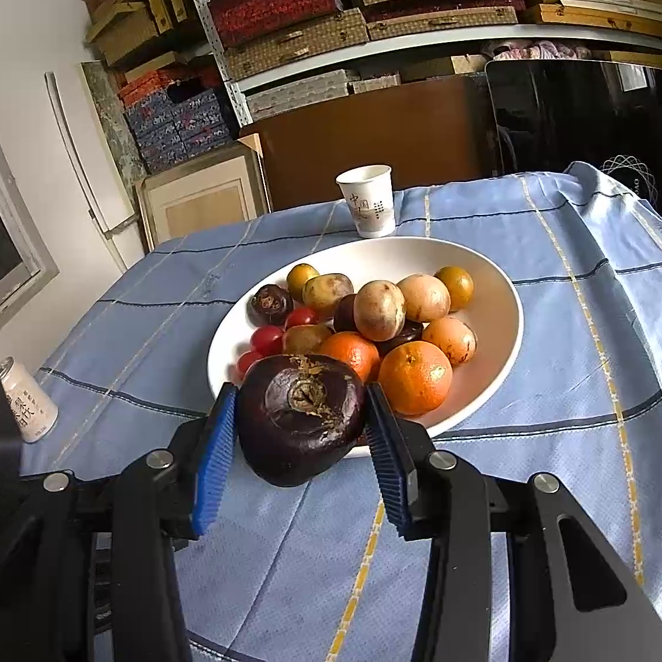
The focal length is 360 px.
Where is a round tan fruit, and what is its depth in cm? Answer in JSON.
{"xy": [380, 302], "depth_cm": 22.9}
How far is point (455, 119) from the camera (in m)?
1.03
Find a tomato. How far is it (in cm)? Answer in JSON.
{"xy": [266, 339], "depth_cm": 29.8}
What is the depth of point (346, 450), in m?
0.11
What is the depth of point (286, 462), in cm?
10.3
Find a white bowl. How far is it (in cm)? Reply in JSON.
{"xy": [493, 315], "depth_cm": 25.5}
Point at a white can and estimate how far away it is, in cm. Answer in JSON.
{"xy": [36, 413], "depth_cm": 30.9}
